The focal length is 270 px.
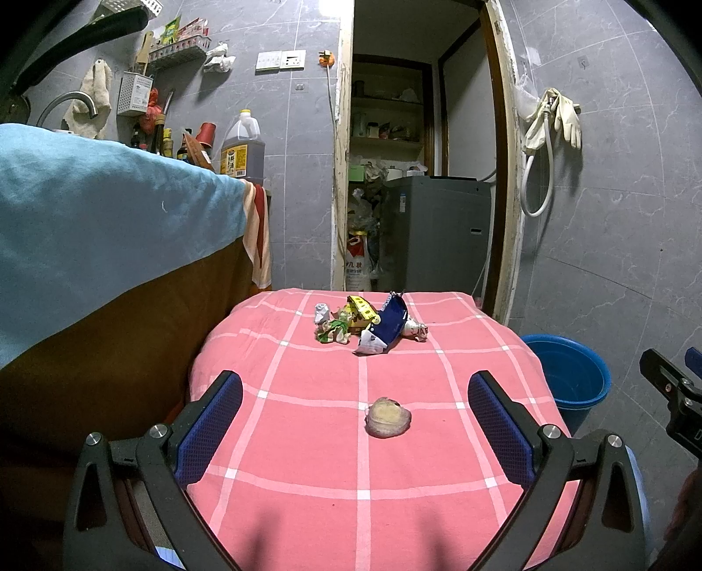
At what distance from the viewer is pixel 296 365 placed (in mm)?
311

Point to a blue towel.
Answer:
(87, 228)

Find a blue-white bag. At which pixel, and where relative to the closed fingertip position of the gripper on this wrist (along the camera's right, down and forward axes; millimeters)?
(386, 325), offset (45, 5, 231)

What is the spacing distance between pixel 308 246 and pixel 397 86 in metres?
1.91

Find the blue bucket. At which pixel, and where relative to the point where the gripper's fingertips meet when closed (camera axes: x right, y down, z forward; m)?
[570, 373], offset (0.541, 0.158, 0.355)

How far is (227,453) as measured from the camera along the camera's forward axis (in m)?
0.19

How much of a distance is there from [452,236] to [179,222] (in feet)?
4.18

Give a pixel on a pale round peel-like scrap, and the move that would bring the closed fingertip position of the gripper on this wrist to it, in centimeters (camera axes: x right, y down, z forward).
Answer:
[388, 417], offset (3.3, 7.7, 10.0)

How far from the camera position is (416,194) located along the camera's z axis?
1193 millimetres

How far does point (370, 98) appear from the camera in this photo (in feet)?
5.80

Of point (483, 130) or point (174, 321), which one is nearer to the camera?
point (174, 321)

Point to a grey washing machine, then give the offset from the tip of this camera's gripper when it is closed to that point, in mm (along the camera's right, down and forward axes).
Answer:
(434, 233), offset (403, -346, 1138)

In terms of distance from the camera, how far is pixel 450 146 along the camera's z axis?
171.6 centimetres

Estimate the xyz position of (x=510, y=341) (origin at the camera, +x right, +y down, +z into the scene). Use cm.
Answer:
(24.0, 7.0, 35.8)

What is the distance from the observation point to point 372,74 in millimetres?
1709

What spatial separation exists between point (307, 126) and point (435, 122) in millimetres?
1585

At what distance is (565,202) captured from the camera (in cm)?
74.0

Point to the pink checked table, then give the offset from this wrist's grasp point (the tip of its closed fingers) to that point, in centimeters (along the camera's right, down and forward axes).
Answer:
(307, 439), offset (-4.1, 9.4, 8.4)

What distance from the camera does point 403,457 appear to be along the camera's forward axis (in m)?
0.20

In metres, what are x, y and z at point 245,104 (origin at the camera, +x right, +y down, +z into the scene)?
(-0.363, -0.643, 0.684)

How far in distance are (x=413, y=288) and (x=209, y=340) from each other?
44.41 inches

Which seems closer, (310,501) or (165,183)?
(310,501)

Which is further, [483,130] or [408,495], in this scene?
[483,130]
